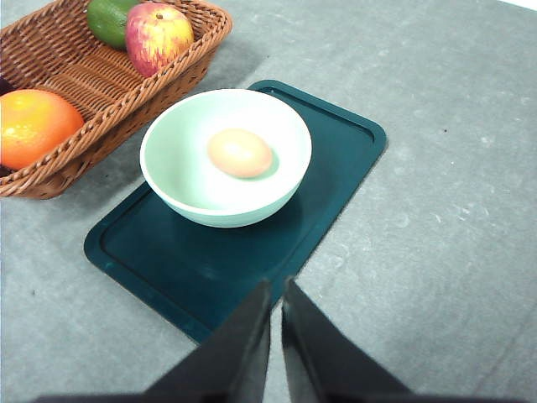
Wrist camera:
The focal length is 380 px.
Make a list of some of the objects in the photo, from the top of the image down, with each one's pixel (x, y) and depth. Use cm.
green avocado: [106, 19], 41.9 cm
red yellow apple: [156, 34], 37.3 cm
brown wicker basket: [53, 48], 42.1 cm
orange fruit: [33, 122], 30.7 cm
egg: [239, 153], 33.6 cm
light green bowl: [175, 164], 33.2 cm
dark green tray: [194, 275], 30.2 cm

